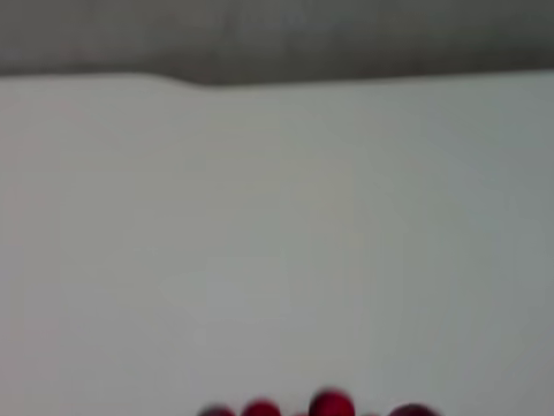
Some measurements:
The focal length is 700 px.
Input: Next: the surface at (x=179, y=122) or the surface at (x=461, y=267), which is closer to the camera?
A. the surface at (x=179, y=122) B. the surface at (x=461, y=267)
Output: B
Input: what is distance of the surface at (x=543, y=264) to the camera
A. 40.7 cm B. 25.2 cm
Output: A
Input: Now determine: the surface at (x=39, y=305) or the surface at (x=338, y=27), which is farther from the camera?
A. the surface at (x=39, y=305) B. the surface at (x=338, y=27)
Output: B
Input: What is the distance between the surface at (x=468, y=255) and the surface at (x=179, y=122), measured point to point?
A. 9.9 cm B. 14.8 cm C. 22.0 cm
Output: C
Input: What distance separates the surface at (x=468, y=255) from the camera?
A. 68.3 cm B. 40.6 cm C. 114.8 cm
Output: B
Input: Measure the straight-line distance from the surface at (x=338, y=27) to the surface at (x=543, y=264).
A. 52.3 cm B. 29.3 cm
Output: B
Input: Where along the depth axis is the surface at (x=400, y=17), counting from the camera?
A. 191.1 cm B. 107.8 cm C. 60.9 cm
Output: C
